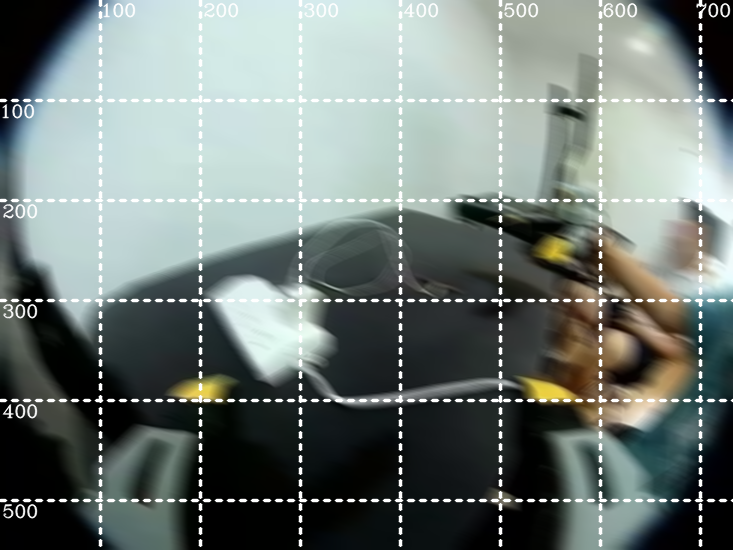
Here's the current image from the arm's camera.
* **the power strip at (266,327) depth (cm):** 28.2
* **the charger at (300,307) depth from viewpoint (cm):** 28.1
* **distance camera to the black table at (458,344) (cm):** 32.4
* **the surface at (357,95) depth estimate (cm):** 64.3
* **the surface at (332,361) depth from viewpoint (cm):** 28.9
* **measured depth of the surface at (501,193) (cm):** 207.7
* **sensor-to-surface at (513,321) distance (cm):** 37.0
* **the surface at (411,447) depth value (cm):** 18.9
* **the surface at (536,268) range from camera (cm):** 58.0
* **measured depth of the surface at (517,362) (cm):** 28.6
